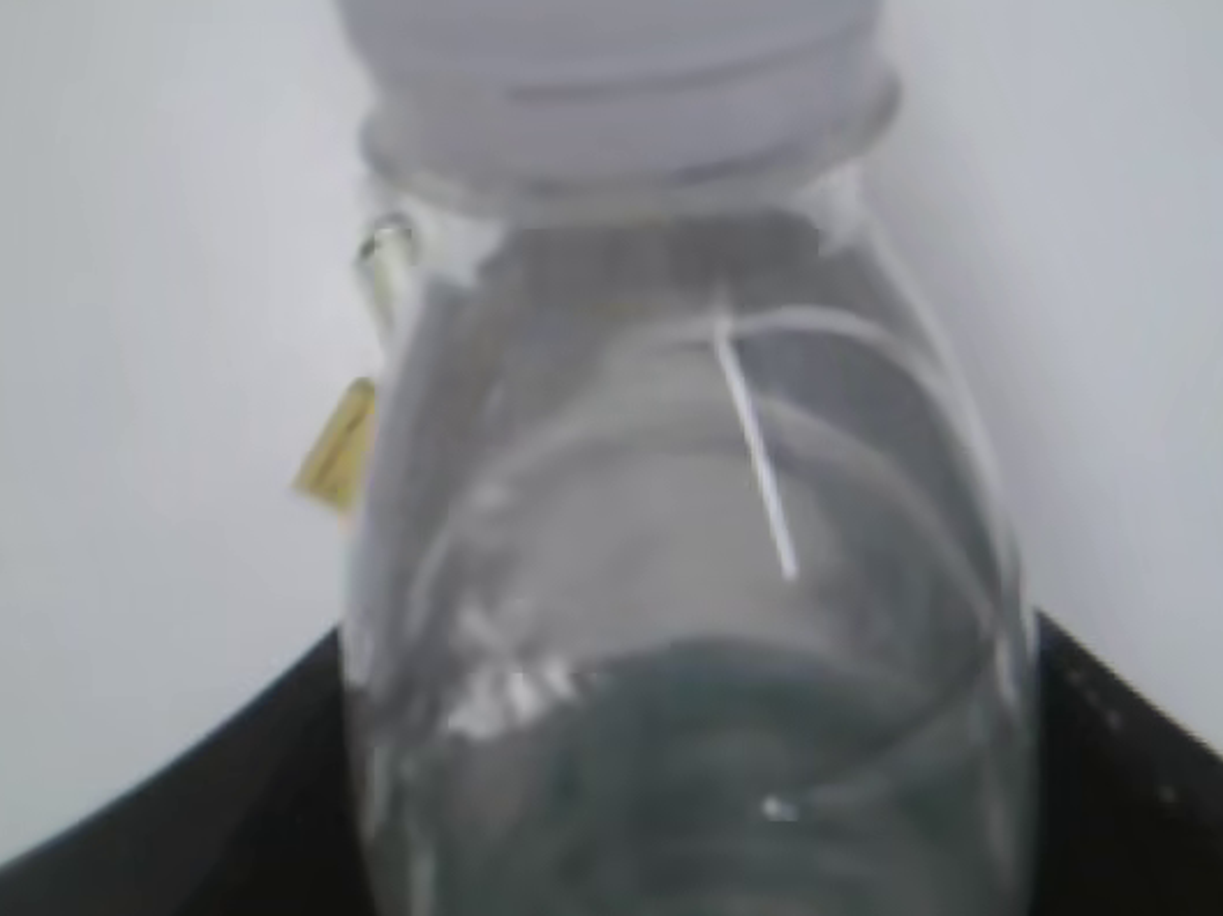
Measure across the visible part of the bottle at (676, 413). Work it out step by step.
True size ≈ 15.5 cm
Opposite edges: (379, 423), (966, 404)
Apparent size = √((966 - 379)² + (423 - 404)²) = 587 px
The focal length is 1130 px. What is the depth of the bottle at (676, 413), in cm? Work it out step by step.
Depth = focal length × true size / apparent size = 1130 × 15.5 / 587 = 29.8 cm
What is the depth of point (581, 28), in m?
0.285
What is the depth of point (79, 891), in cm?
6.8
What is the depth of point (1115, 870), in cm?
8.3
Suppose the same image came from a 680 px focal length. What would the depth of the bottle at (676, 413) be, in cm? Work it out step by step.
Depth = focal length × true size / apparent size = 680 × 15.5 / 587 = 18.0 cm
